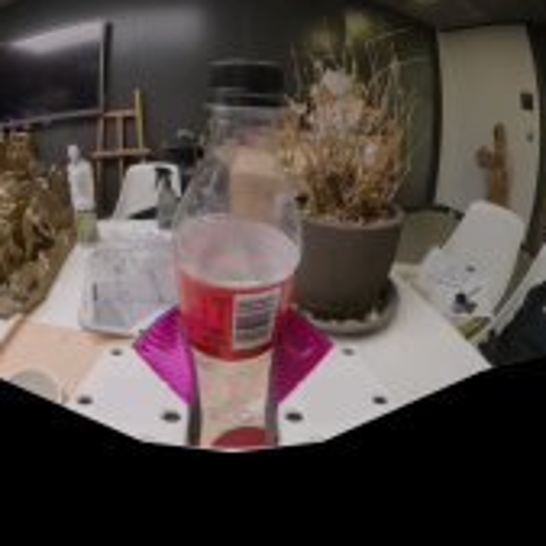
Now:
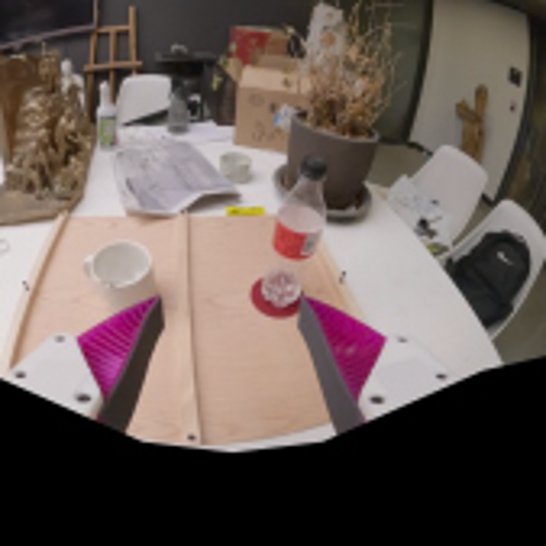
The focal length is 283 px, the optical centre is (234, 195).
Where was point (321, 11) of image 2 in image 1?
[329, 80]
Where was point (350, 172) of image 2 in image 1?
[368, 269]
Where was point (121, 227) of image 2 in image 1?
[71, 342]
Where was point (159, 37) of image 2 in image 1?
[166, 123]
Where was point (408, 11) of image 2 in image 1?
[415, 66]
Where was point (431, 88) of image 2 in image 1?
[449, 144]
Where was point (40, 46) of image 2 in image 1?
[48, 128]
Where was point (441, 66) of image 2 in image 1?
[455, 117]
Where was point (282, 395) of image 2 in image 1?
out of view
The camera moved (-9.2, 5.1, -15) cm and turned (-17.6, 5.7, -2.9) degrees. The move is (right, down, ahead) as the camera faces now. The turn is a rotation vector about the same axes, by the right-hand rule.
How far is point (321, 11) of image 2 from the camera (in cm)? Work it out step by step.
Same point in image 1: (329, 80)
Lens distortion: too large to triangulate
Depth: about 185.7 cm
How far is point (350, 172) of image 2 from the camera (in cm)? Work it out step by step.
Same point in image 1: (368, 269)
Lens distortion: too large to triangulate
Depth: about 59.1 cm
